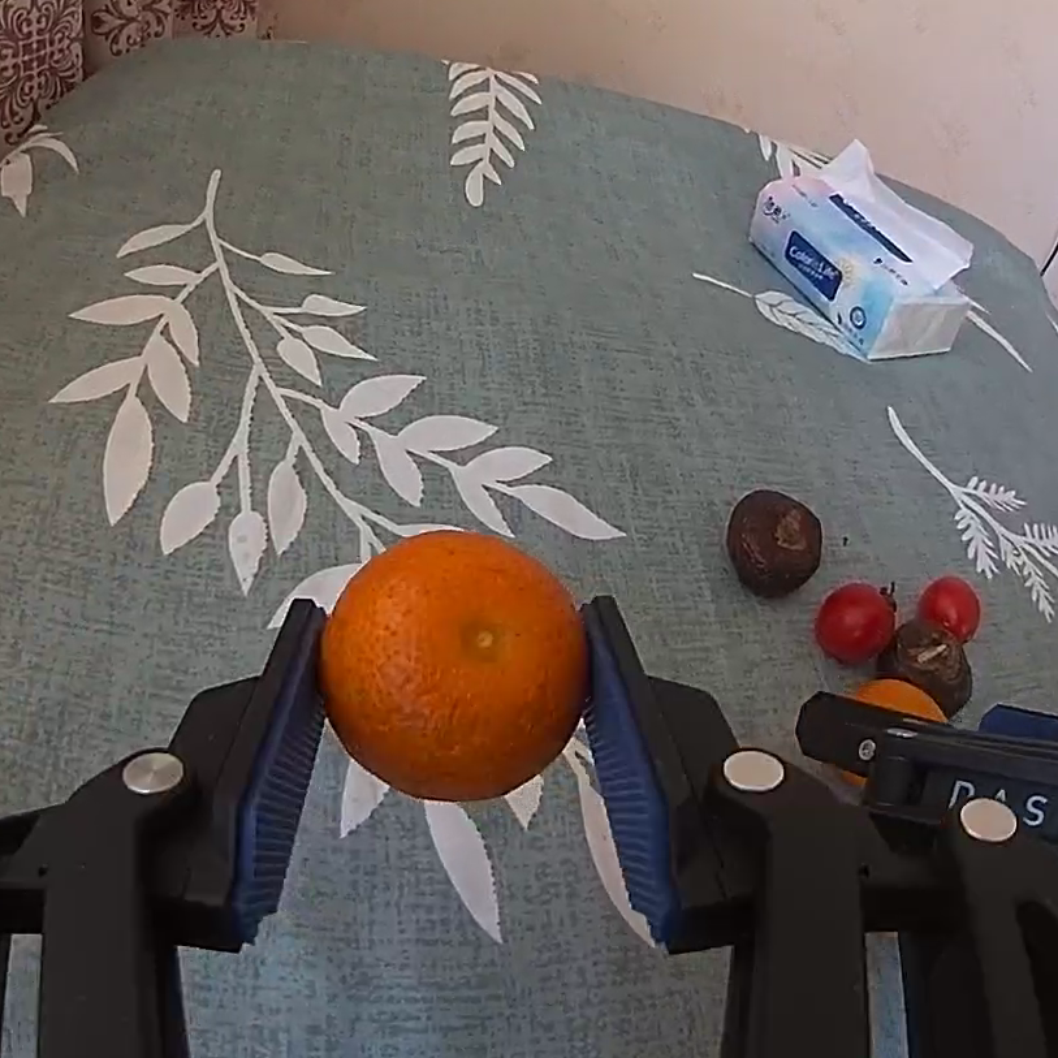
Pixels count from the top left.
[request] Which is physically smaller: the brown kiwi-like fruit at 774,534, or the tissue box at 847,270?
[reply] The brown kiwi-like fruit.
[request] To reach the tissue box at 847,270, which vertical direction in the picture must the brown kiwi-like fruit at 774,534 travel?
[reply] Up.
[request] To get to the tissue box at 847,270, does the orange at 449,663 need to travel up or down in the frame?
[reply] Up.
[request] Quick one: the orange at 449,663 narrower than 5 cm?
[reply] Yes.
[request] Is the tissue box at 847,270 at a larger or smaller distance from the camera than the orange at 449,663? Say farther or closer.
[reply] Farther.
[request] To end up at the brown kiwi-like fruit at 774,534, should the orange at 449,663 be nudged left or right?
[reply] Right.
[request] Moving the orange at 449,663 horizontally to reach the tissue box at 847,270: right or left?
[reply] Right.
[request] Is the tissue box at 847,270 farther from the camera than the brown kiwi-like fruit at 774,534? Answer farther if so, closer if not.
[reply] Farther.
